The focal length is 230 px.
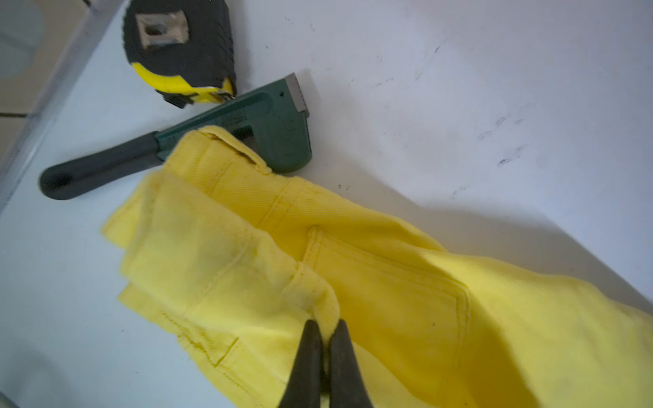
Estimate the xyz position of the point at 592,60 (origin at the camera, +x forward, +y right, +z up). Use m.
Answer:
(0.169, 0.199, 0.100)

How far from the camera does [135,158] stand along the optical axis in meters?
0.176

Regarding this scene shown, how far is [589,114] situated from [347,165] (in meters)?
0.185

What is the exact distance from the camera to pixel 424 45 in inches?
6.84

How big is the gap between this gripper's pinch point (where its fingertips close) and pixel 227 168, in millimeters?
113

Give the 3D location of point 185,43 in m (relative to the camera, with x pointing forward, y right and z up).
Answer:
(0.152, -0.094, 0.100)

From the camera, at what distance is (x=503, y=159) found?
176mm

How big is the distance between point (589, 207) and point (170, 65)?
32.1 centimetres

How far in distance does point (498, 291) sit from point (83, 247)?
0.329 meters

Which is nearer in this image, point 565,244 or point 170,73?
point 170,73

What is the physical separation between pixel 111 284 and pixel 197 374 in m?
0.104

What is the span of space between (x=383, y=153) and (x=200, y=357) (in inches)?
8.21

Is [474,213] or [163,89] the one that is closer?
[163,89]

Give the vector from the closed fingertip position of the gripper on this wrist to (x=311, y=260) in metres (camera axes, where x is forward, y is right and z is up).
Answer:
(0.070, -0.010, 0.011)

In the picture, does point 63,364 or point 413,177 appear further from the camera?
point 63,364

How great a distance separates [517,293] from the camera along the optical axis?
0.504ft

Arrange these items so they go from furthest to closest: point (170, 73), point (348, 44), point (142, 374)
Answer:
point (142, 374)
point (348, 44)
point (170, 73)

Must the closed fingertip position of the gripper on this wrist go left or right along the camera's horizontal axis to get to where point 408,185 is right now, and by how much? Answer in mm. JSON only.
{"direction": "right", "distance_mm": 65}

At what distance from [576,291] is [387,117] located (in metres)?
0.171

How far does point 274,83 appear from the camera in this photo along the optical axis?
0.163 metres

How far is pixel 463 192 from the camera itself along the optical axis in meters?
0.179

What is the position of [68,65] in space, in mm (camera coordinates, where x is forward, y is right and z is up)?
(188, -213, 106)

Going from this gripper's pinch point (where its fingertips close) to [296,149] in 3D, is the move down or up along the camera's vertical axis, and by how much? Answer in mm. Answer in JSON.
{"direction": "up", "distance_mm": 86}

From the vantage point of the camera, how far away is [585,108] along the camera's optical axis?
0.562 ft

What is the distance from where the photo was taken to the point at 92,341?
0.201 metres

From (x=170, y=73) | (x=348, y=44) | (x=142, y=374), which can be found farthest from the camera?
(x=142, y=374)

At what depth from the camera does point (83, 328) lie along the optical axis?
201 millimetres
